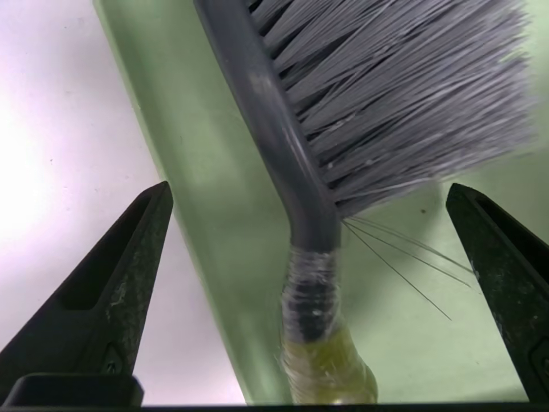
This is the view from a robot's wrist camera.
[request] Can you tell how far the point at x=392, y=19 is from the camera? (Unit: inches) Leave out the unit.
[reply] 3.6
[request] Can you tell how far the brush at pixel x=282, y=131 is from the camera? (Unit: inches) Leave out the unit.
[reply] 4.0
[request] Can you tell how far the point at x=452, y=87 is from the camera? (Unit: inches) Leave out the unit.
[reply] 3.8
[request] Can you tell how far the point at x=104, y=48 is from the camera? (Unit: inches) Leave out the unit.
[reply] 5.8
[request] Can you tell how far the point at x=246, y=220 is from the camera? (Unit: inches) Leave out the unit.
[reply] 5.9
